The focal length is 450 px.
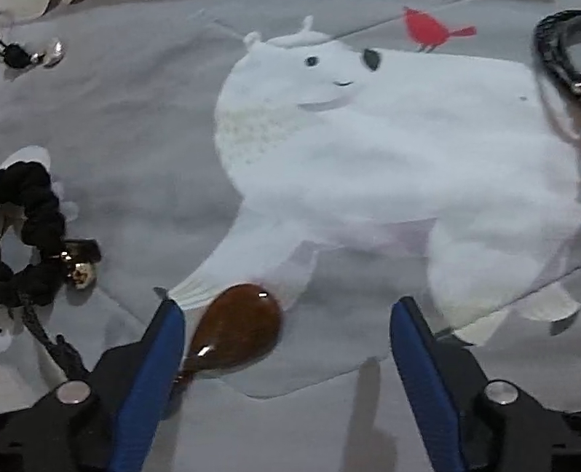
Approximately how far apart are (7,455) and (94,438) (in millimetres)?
18

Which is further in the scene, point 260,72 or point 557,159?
point 260,72

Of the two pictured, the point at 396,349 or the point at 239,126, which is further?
the point at 239,126

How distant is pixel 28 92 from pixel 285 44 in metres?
0.133

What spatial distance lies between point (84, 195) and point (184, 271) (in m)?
0.057

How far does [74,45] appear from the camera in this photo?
0.625 ft

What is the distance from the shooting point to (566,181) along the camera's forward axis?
0.140 meters

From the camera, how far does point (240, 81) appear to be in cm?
16.9

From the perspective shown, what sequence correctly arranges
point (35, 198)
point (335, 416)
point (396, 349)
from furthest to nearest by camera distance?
point (35, 198)
point (335, 416)
point (396, 349)

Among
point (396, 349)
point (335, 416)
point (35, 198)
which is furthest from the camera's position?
point (35, 198)

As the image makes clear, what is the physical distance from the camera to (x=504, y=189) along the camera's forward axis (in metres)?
0.144

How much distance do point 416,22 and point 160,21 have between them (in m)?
0.114

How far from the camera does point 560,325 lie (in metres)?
0.133

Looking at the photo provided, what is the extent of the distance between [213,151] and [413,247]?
0.081m

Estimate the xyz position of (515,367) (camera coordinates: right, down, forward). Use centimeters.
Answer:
(7.5, 4.6, 13.3)

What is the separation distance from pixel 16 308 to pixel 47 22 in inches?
5.97

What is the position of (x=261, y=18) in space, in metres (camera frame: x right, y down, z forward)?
(-0.012, -0.091, 0.173)

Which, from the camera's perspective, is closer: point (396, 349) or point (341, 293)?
point (396, 349)

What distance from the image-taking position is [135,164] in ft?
0.559

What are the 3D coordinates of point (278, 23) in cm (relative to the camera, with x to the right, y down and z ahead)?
(-0.5, -8.7, 17.1)

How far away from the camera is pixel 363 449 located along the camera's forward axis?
0.138 m

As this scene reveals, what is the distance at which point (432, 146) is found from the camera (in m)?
0.151

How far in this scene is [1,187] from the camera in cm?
16.7
